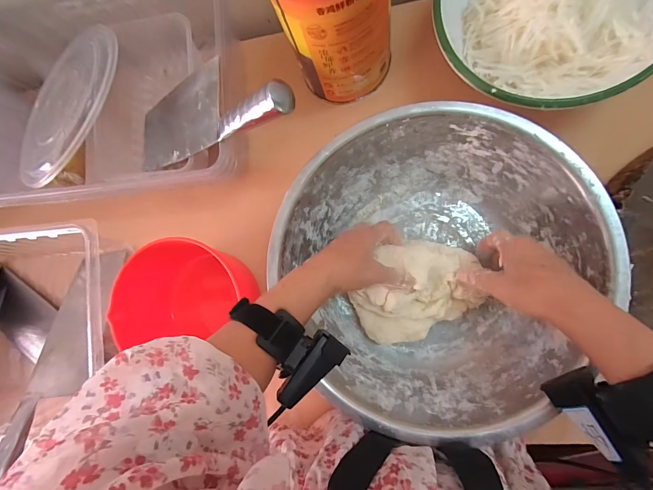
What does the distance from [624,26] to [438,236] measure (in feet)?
0.911

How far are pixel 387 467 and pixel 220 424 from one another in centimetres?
14.5

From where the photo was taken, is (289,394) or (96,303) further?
(96,303)

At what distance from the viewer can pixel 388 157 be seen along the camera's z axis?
15.66 inches

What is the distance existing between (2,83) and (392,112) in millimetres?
588

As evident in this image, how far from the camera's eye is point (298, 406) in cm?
44.9

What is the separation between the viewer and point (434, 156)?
1.305ft

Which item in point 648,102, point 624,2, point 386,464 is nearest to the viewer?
point 386,464

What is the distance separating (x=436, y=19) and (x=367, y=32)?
82mm

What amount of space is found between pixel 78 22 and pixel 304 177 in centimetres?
42.3

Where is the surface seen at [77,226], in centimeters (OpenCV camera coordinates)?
(-31.0, -2.4, 39.4)

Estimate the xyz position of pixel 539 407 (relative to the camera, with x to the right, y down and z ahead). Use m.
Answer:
(0.203, 0.155, 0.302)

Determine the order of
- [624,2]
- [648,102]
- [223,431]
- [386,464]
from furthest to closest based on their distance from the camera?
[648,102], [624,2], [386,464], [223,431]

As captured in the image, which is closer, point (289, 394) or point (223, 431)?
point (223, 431)

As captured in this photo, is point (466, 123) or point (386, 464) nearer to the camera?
point (386, 464)

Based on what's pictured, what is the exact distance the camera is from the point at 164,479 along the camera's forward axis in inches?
6.44

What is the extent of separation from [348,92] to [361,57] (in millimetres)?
62

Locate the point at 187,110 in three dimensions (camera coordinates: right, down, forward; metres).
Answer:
(-0.178, -0.171, 0.404)

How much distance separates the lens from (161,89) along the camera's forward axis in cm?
51.0

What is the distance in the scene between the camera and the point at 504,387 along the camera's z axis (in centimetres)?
34.3

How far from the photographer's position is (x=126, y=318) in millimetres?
415

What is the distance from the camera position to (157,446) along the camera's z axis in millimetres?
202

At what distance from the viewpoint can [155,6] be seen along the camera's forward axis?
436 millimetres
